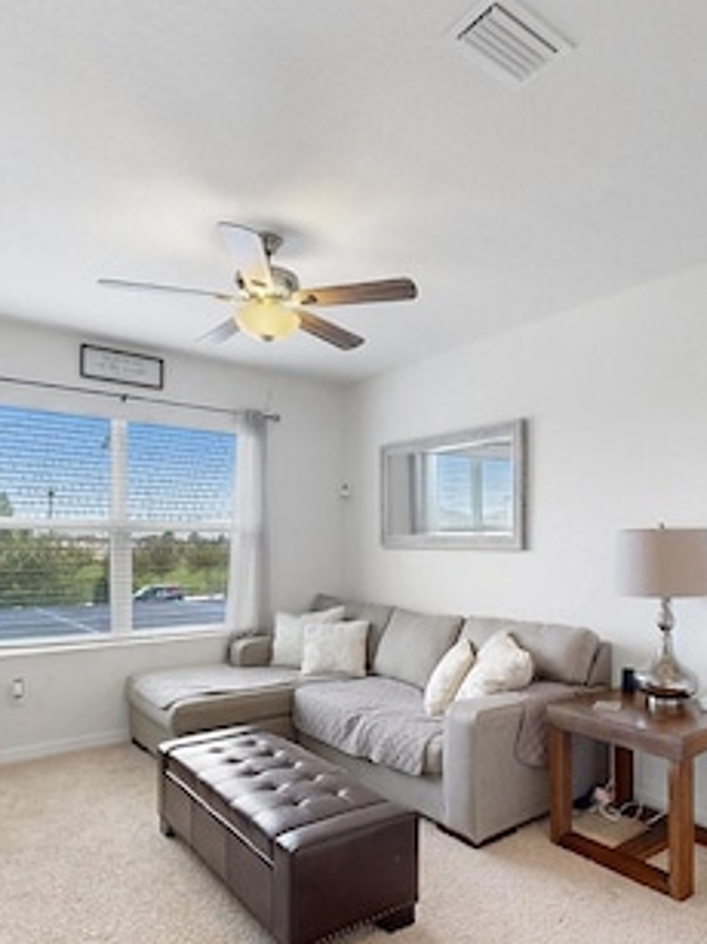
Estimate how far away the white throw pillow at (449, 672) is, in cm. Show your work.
Endpoints: (468, 639), (427, 714)
Physical size ≈ 42.6 cm
Size in the image = sqrt((468 - 427)^2 + (714 - 639)^2) = 85 px
Focal length ≈ 700 px
Distance = focal length * physical size / size in the image = 700 * 42.6 / 85 = 350.8 cm
